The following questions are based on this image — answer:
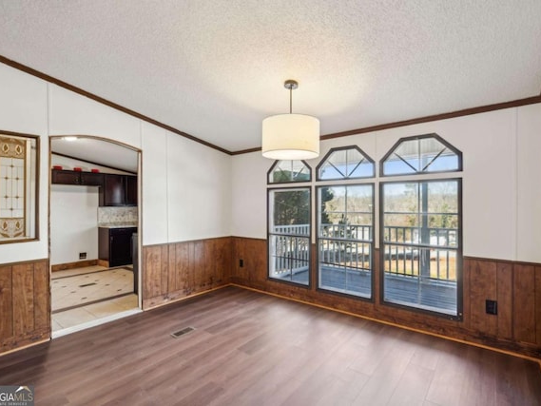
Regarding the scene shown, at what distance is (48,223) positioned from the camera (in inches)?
131

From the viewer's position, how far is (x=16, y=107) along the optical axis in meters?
3.04

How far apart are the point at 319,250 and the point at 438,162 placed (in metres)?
1.96

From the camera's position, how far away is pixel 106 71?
3.05m

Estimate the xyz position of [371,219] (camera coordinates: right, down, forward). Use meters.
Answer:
(1.34, 0.21, 3.82)

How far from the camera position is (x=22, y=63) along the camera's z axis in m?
2.99

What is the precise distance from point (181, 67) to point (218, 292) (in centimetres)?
352

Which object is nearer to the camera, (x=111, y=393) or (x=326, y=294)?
(x=111, y=393)

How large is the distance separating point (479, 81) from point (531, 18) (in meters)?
0.77

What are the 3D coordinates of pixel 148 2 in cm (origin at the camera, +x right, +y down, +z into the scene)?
(-87, -144, 210)

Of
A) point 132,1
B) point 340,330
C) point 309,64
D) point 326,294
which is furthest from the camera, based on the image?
point 326,294

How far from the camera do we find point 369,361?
2702 mm

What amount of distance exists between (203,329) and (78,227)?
487cm

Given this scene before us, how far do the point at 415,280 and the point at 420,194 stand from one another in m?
1.09

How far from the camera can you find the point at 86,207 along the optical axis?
22.3 ft

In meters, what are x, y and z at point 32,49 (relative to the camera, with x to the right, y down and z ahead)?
(-2.20, -1.42, 2.75)

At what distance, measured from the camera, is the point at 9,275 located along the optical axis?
3015mm

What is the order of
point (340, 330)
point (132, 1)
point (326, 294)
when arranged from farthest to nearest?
point (326, 294) → point (340, 330) → point (132, 1)

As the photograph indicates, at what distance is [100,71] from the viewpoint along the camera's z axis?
306cm

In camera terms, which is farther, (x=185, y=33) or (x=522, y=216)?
(x=522, y=216)

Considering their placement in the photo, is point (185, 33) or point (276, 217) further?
point (276, 217)

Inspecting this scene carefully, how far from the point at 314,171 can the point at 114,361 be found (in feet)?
10.8

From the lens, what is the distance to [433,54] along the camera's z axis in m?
2.30
